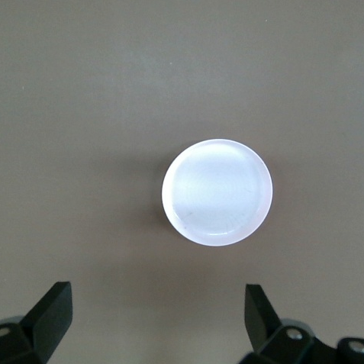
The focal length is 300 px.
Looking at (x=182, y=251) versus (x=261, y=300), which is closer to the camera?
(x=261, y=300)

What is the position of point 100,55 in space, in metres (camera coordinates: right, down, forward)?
(-0.129, -0.200, 0.466)

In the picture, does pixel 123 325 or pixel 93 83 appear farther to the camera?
pixel 123 325

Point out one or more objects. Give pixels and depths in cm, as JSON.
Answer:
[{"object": "empty pink plate", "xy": [216, 191], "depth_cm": 51.1}]

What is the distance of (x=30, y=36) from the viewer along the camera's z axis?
1.504 feet

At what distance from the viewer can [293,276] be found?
547 mm

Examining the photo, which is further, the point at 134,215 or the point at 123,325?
the point at 123,325

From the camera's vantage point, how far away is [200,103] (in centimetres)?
48.3

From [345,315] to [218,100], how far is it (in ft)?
1.56

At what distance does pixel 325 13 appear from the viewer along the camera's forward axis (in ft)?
1.50

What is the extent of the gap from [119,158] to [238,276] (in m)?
0.30

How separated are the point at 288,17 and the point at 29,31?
404mm

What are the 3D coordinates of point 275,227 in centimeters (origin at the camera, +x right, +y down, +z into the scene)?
(16.8, 8.2, 52.8)

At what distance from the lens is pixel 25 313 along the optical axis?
21.89 inches

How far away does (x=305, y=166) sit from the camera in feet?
1.66

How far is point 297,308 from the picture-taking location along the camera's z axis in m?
0.56

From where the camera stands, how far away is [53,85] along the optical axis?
1.555 feet

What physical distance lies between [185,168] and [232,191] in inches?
3.58
